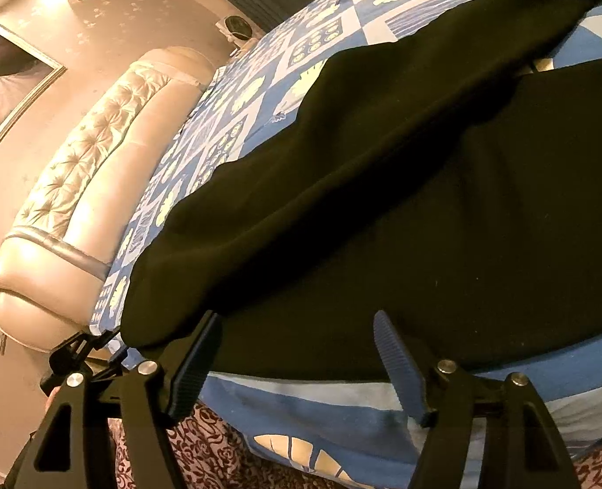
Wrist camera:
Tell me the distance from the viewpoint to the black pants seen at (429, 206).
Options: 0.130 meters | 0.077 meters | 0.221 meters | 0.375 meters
0.130 meters
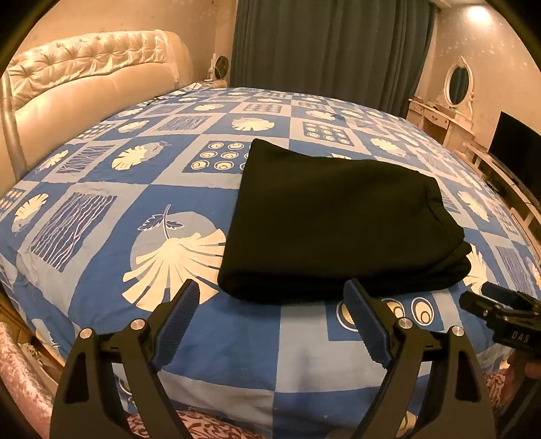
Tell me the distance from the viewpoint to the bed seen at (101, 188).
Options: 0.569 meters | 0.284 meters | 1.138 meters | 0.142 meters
0.284 meters
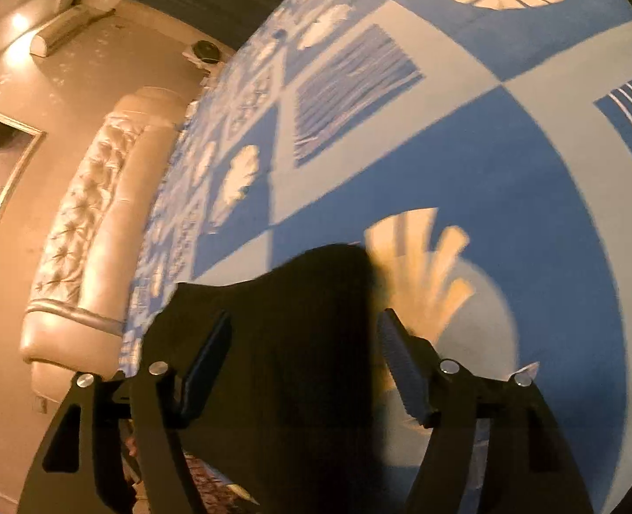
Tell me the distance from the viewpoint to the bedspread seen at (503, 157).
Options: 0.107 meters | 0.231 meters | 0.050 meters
0.107 meters
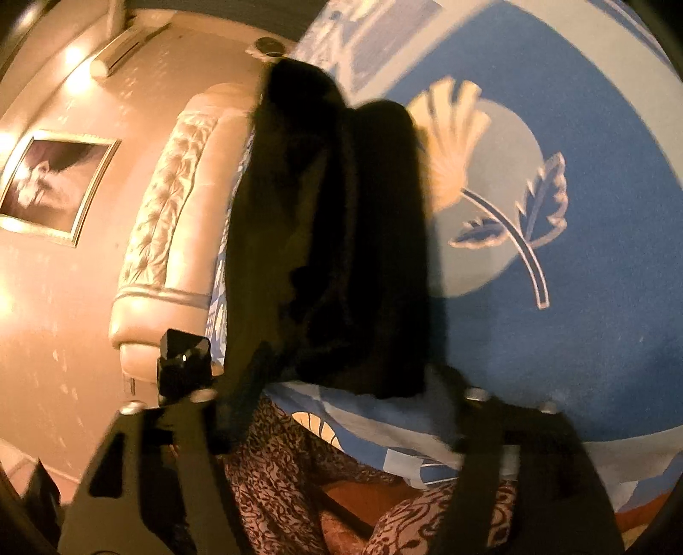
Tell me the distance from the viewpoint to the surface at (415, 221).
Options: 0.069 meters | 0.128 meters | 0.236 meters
0.128 meters
